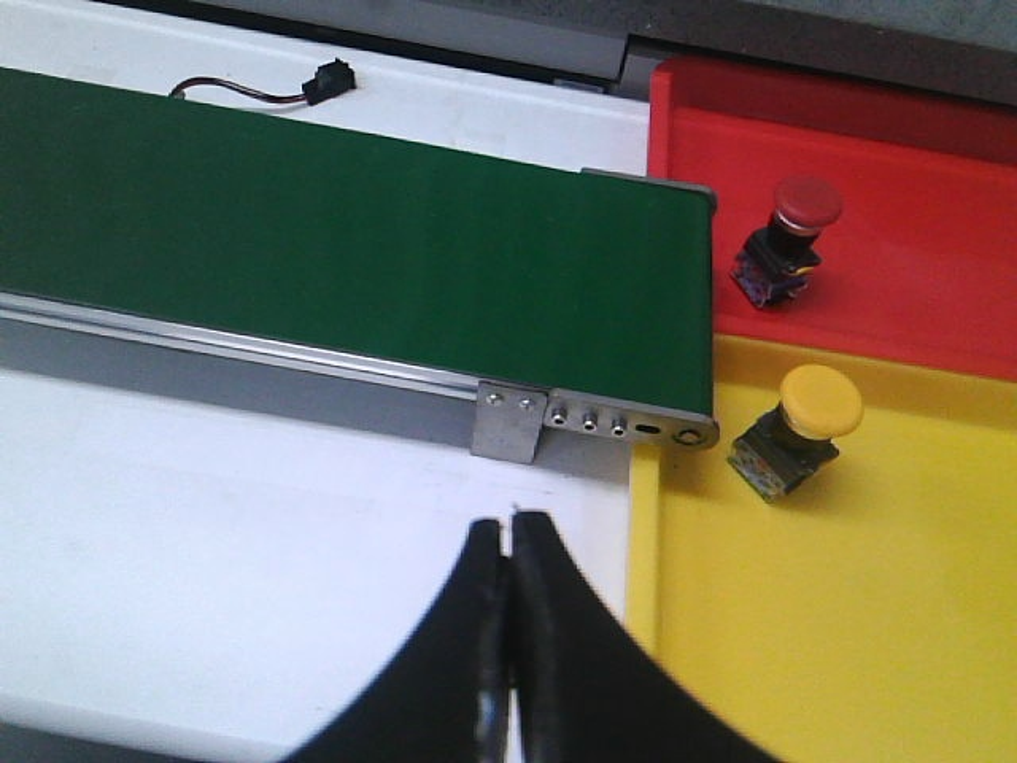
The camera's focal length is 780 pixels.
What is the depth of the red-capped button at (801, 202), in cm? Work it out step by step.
Actual size ≈ 3.5 cm
Edges: (776, 202), (841, 202)
Apparent size = 841 - 776 = 65 px
Depth = focal length × actual size / apparent size = 780 × 3.5 / 65 = 42.0 cm
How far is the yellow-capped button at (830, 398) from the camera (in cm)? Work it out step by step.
Actual size ≈ 3.7 cm
Edges: (783, 411), (857, 391)
Apparent size = √((857 - 783)² + (411 - 391)²) = 77 px
Depth = focal length × actual size / apparent size = 780 × 3.7 / 77 = 37.5 cm
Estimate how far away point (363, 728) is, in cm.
6.5
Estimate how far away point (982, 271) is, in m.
0.525
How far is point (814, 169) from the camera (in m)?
0.569
